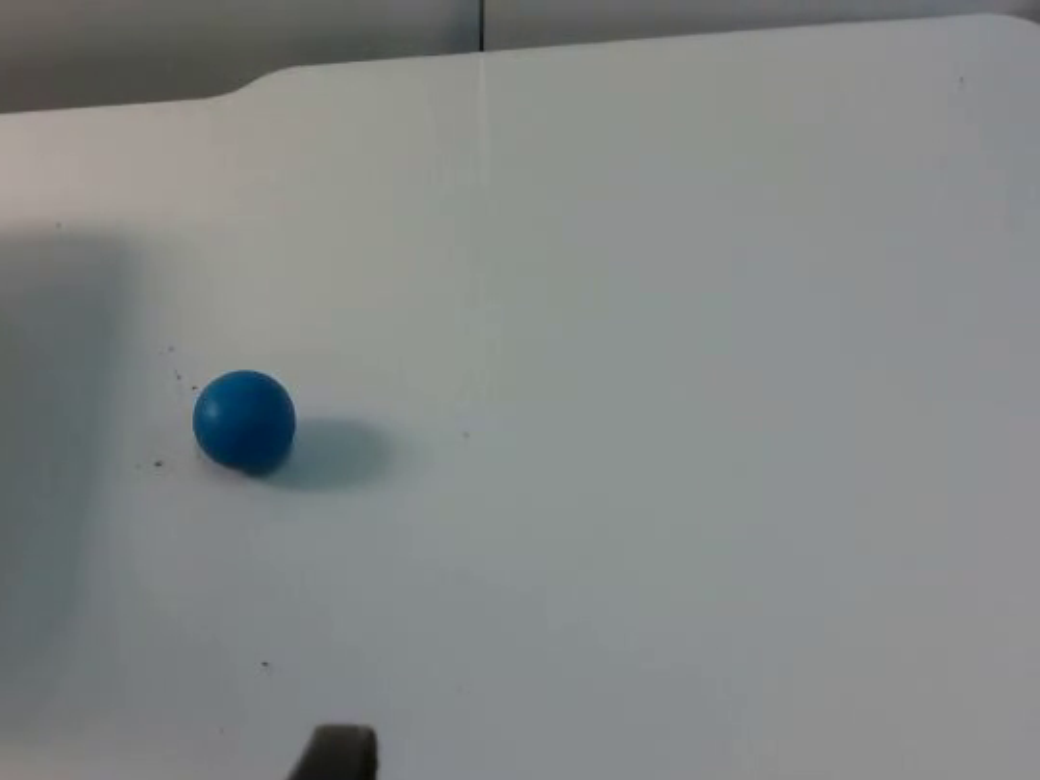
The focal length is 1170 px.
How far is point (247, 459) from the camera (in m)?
0.47
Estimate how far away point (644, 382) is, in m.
0.53
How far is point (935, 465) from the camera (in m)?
0.48
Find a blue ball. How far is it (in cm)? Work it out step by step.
Location: (245, 413)
Endpoints: (197, 404), (290, 435)
Size in pixels = sqrt((290 - 197)**2 + (435 - 404)**2) = 98 px
Physical size ~ 3.9 cm
Distance = focal length * physical size / size in pixels = 1170 * 3.9 / 98 = 46.6 cm
